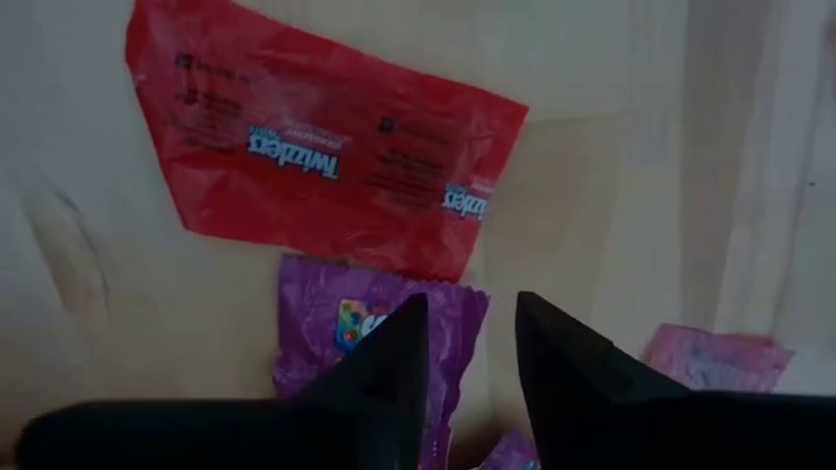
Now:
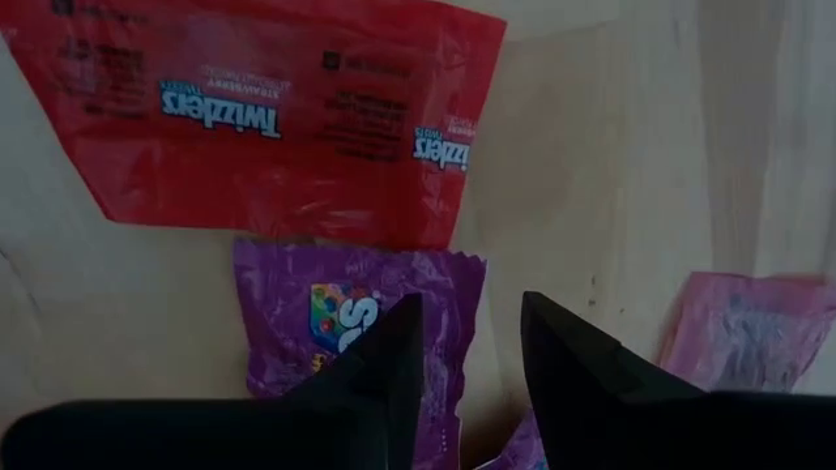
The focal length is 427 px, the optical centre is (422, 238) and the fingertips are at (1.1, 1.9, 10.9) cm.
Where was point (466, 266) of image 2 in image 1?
[472, 299]
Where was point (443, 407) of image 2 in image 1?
[439, 417]
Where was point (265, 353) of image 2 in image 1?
[293, 354]
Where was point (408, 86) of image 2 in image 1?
[445, 151]
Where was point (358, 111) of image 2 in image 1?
[403, 166]
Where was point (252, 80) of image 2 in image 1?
[322, 133]
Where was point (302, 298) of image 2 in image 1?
[331, 310]
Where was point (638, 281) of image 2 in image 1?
[615, 327]
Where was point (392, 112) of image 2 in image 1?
[430, 170]
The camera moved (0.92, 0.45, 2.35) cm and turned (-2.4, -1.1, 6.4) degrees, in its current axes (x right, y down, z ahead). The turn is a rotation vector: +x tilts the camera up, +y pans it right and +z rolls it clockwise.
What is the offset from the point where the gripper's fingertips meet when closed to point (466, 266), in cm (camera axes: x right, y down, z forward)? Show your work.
In image 1: (472, 299)
Lens distortion: small
With the camera's turn undone = (472, 299) rotated by (2.4, 1.1, -6.4) degrees = (486, 275)
Shift in x = 486 - 466 = 20 px
Pixels from centre = 486 - 422 = 64 px
Depth = (focal length · move right - pixels from centre · move ahead) / shift = (427 · 0.92 - 64 · 2.35) / 20 = (392.84 - 150.4) / 20 = 242.44 / 20 = 12.1 cm
Right of the camera = (x - centre x) · depth / focal length = (466 - 422) · 12.1 / 427 = 1.2 cm
Down from the camera = (y - centre y) · depth / focal length = (266 - 238) · 12.1 / 427 = 0.8 cm
Offset = (right, down, depth) - fingertips = (1.2, 0.8, 12.1) - (1.1, 1.9, 10.9) = (0.1, -1.1, 1.2) cm
Would closing now pinch that exact spot? no
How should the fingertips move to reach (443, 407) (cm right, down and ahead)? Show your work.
In image 1: (439, 417)
Lens distortion: small
With the camera's turn undone = (439, 417) rotated by (2.4, 1.1, -6.4) degrees = (465, 393)
Shift in x = 465 - 443 = 22 px
Pixels from centre = 465 - 422 = 43 px
Depth = (focal length · move right - pixels from centre · move ahead) / shift = (427 · 0.92 - 43 · 2.35) / 22 = (392.84 - 101.05) / 22 = 291.79 / 22 = 13.3 cm
Right of the camera = (x - centre x) · depth / focal length = (443 - 422) · 13.3 / 427 = 0.7 cm
Down from the camera = (y - centre y) · depth / focal length = (407 - 238) · 13.3 / 427 = 5.3 cm
Offset = (right, down, depth) - fingertips = (0.7, 5.3, 13.3) - (1.1, 1.9, 10.9) = (-0.4, 3.4, 2.4) cm
Would closing now pinch that exact spot? no
